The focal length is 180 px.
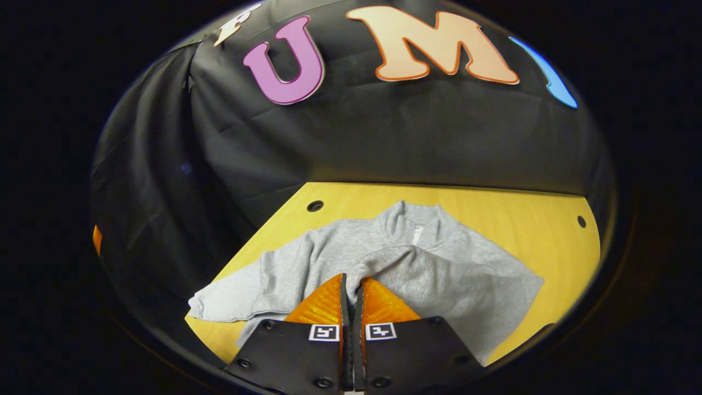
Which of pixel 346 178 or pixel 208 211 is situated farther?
pixel 208 211

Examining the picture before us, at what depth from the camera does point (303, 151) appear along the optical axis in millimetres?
542

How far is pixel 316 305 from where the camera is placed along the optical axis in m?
0.090

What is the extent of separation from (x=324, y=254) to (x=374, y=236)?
0.117 metres

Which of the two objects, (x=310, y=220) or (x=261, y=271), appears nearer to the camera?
(x=261, y=271)

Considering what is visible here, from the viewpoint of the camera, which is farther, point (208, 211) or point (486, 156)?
point (208, 211)

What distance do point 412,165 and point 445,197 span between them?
136 mm

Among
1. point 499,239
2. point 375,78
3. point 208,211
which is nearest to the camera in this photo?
point 499,239

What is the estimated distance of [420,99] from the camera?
322 mm

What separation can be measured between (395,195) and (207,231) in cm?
96.1

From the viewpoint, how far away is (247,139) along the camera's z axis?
1.616 feet

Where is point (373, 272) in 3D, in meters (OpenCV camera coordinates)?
(0.020, 0.070, 0.143)

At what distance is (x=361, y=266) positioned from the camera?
0.458ft

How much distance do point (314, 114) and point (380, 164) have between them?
25.5 cm

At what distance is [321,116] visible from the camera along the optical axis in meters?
0.434

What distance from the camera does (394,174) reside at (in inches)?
19.78

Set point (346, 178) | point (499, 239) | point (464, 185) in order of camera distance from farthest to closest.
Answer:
1. point (346, 178)
2. point (464, 185)
3. point (499, 239)

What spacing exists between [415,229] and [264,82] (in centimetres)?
61.0

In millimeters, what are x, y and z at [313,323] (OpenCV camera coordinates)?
(-19, 68, 65)

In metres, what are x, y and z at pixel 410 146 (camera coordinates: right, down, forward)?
(0.154, -0.164, 0.421)

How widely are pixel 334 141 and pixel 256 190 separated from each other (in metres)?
0.400

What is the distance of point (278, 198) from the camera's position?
2.257ft

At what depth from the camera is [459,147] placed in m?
0.364
